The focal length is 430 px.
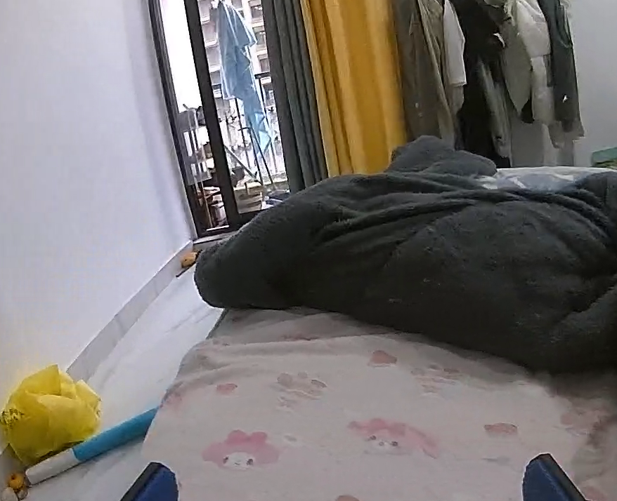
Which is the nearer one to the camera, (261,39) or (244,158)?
(261,39)

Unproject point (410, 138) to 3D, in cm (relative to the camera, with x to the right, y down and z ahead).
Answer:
(49.2, -57.6, 208.6)

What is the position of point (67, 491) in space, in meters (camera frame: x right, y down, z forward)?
(-0.662, 0.591, 0.883)

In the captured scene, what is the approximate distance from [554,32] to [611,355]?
195.4 centimetres

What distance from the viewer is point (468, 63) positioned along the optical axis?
5.670ft

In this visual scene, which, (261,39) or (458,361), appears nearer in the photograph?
(458,361)

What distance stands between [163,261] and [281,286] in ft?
5.874

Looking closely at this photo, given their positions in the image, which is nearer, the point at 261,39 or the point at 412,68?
the point at 412,68

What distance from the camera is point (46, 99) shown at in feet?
4.570

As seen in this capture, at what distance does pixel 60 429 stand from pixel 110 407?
239 mm

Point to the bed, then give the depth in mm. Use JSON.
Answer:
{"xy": [351, 496], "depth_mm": 273}

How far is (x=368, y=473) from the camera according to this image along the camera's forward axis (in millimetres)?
294

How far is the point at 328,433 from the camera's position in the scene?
34.6 centimetres

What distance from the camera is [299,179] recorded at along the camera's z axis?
218.9cm

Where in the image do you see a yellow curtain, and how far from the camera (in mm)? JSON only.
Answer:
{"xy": [343, 19], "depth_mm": 1921}

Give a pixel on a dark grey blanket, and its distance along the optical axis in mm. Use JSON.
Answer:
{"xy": [526, 271], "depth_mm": 403}

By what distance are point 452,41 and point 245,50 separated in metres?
1.906

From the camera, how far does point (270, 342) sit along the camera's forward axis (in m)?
0.528

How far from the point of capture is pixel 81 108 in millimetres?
1632

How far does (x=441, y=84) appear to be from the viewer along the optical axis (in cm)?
176.8
